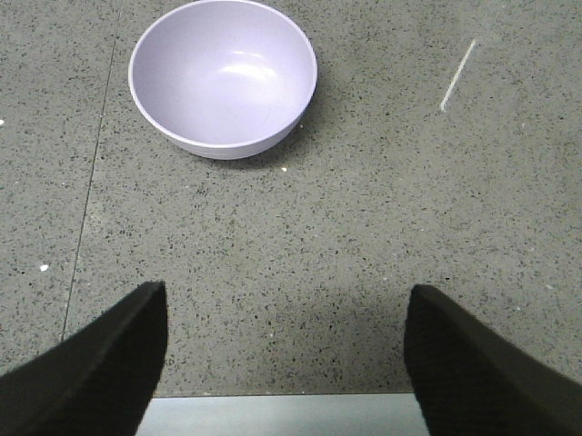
- Can you tell how far the point at [42, 205] is from the camera?
- 33.6 centimeters
- So is the point at [508, 48] further from the camera than 89 centimeters, would you say? Write 1 for yes and 0 for no.
- 0
- Please report the distance between the lens and the point at [118, 202].
- 33.9 centimeters
- For this image, determine the depth of the point at [155, 173].
- 35.0 centimeters
- How do the point at [213, 355] and the point at [418, 48] compare, which is closer to the camera?
- the point at [213, 355]
- Depth of the point at [396, 283] from the viewer?
- 32.2 centimeters
